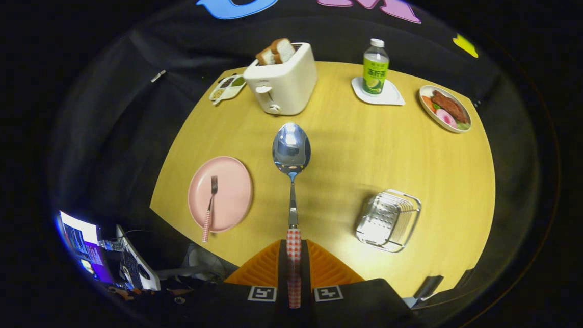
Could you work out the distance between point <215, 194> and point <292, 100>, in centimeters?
33.0 cm
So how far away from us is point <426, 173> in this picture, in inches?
10.8 in
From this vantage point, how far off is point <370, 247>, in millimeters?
253 mm
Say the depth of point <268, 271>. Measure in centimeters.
8.3 cm
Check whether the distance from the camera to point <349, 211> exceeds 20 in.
no
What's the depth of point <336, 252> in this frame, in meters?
0.266 m
